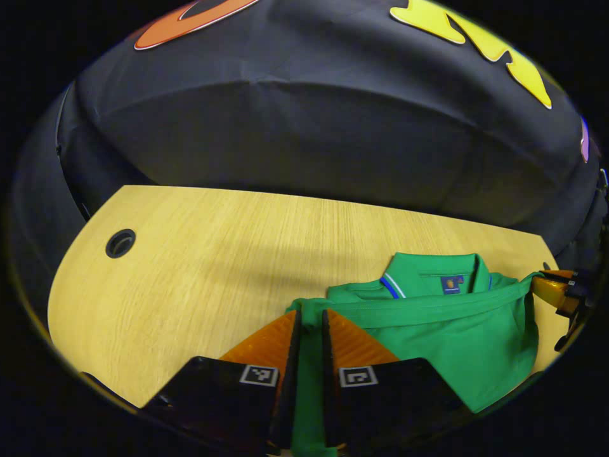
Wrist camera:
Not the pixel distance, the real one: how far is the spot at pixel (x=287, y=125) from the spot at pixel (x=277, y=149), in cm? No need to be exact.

It comes to 4 cm.

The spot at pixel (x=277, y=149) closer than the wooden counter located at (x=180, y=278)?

no

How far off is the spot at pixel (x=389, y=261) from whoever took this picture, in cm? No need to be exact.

22 cm or so.

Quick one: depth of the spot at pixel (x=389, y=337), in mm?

Roughly 143 mm.

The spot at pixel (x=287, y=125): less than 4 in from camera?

no

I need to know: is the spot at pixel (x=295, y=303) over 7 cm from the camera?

yes

